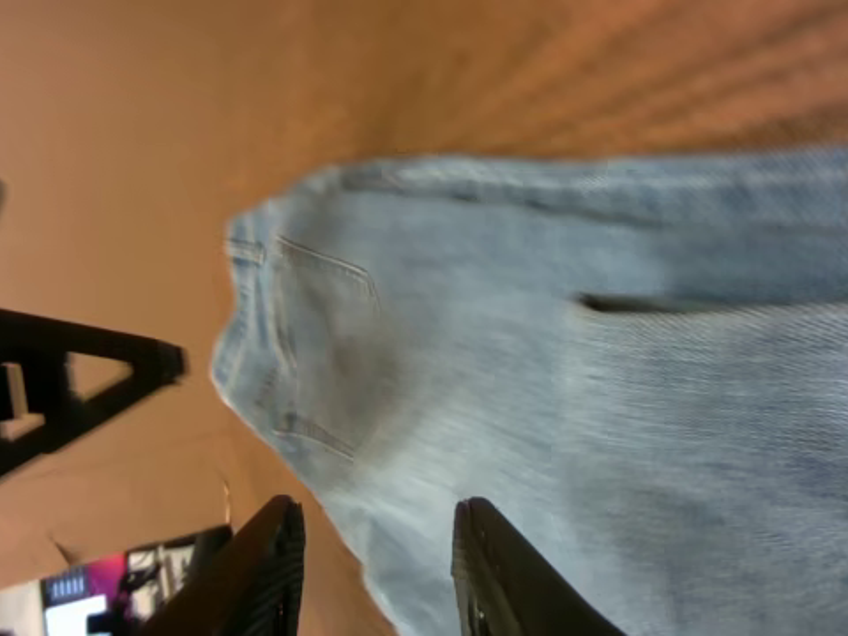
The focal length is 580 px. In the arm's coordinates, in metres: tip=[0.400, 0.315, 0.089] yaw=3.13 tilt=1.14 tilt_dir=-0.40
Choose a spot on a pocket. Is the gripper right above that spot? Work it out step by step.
Pocket: pixel (333, 350)
Where the gripper would land: (739, 447)
Offset right in the picture ≈ -0.278 m
Offset up in the picture ≈ -0.011 m (as if seen from straight overhead; perspective puts the point's pixel above the landing spot)
Picture right, in the arm's axes = (cos(yaw), sin(yaw)) = (cos(3.13), sin(3.13)) = (-1.000, 0.012)
Picture up, in the arm's axes = (-sin(yaw), cos(yaw)) = (-0.012, -1.000)
Move = offset right × picture right + offset up × picture up = -0.278 × (-1.000, 0.012) + (-0.011) × (-0.012, -1.000) = (0.278, 0.008) m
New position = tip + move = (0.400, 0.315) + (0.278, 0.008) = (0.678, 0.323) m
Distance to move = √(0.278² + 0.008²) = 0.278 m
Lined up (within 0.02 m)? 0.278 ≥ 0.02, so no
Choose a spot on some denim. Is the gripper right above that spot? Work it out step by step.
Denim: pixel (619, 345)
Where the gripper would land: (739, 447)
Offset right in the picture ≈ -0.035 m
Offset up in the picture ≈ 0.021 m
Picture right, in the arm's axes = (cos(yaw), sin(yaw)) = (cos(3.13), sin(3.13)) = (-1.000, 0.012)
Picture up, in the arm's axes = (-sin(yaw), cos(yaw)) = (-0.012, -1.000)
Move = offset right × picture right + offset up × picture up = -0.035 × (-1.000, 0.012) + 0.021 × (-0.012, -1.000) = (0.035, -0.021) m
New position = tip + move = (0.400, 0.315) + (0.035, -0.021) = (0.435, 0.294) m
Distance to move = √(0.035² + (-0.021)²) = 0.041 m
Lined up (within 0.02 m)? 0.041 ≥ 0.02, so no
